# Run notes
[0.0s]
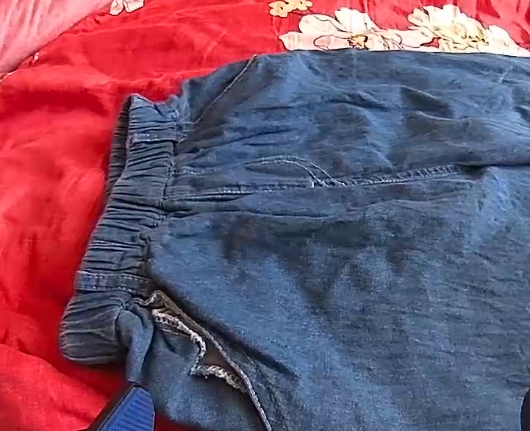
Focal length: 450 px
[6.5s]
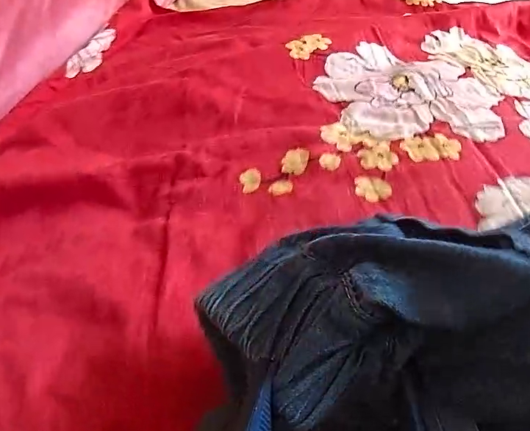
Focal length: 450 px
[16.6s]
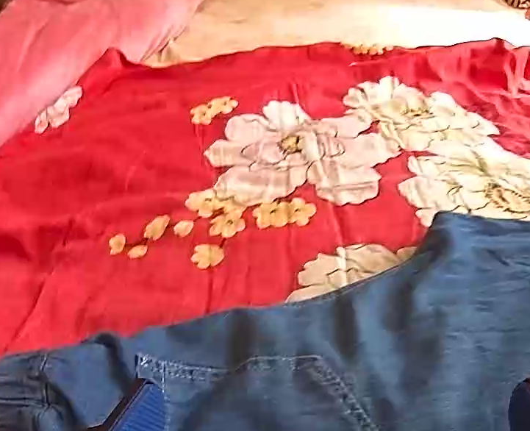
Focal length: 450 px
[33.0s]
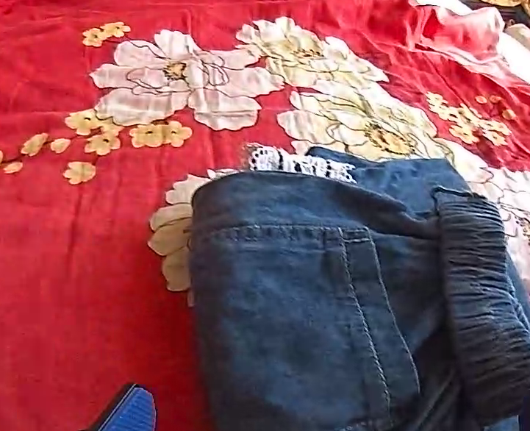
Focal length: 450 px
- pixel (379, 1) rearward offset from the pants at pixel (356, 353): 37.3cm
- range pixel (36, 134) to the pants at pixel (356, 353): 27.6cm
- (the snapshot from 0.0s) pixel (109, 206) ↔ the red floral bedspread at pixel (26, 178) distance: 10.7cm
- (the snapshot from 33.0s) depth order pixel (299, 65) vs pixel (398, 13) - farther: Pixel (398, 13)
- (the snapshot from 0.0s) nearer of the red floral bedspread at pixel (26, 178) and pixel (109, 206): Pixel (109, 206)
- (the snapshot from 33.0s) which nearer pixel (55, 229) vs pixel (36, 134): Pixel (55, 229)
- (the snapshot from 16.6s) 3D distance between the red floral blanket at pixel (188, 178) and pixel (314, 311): 18.0cm
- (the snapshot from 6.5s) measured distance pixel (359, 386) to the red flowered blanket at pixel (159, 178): 22.2cm
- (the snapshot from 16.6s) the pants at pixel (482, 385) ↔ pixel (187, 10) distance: 101.7cm
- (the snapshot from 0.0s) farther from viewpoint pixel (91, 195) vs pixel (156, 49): Pixel (156, 49)
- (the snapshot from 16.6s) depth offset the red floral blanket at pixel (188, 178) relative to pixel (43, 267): 5.0cm
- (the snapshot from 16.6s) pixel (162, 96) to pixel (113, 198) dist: 21.4cm
